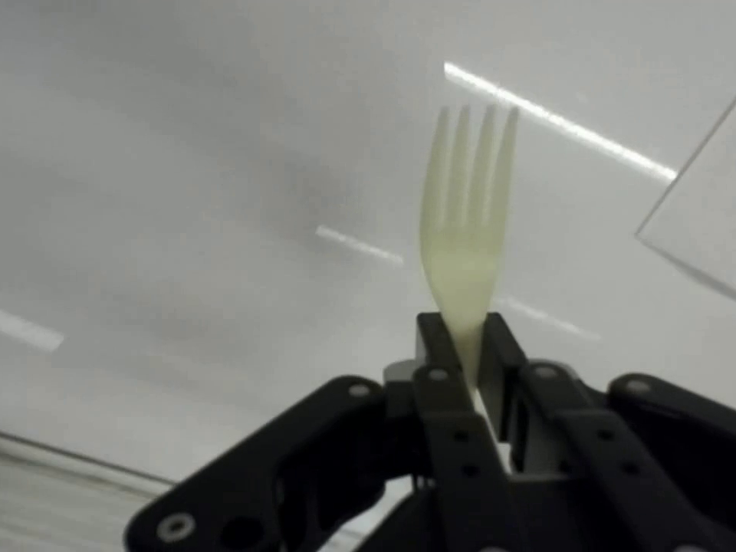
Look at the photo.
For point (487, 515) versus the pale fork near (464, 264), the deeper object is the pale fork near (464, 264).
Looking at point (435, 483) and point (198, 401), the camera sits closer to point (435, 483).
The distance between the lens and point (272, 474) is 9 centimetres.
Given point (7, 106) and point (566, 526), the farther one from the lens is point (7, 106).
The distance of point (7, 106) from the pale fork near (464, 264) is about 17 centimetres.
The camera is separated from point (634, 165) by 21 centimetres.
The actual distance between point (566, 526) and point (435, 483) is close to 2 centimetres.
